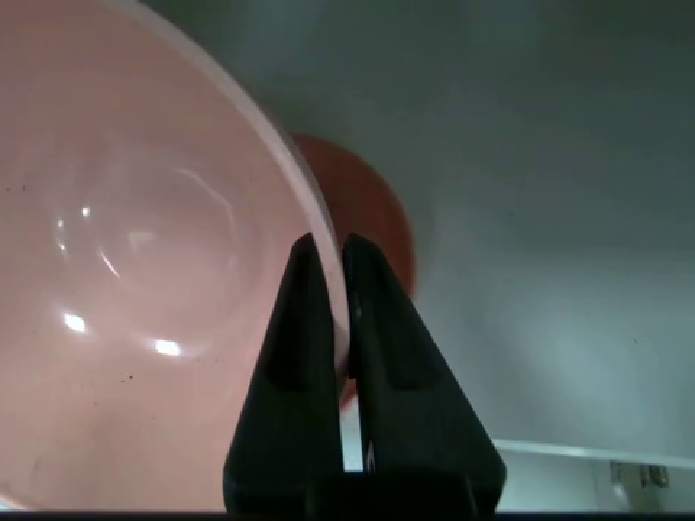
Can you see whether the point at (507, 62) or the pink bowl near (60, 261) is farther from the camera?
the point at (507, 62)
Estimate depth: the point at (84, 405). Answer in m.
0.156 m
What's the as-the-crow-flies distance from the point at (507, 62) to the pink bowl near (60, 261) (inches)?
9.8 in
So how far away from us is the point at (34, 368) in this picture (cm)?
15.3 cm
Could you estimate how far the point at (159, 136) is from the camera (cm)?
13.9 cm
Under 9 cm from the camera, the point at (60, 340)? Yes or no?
no
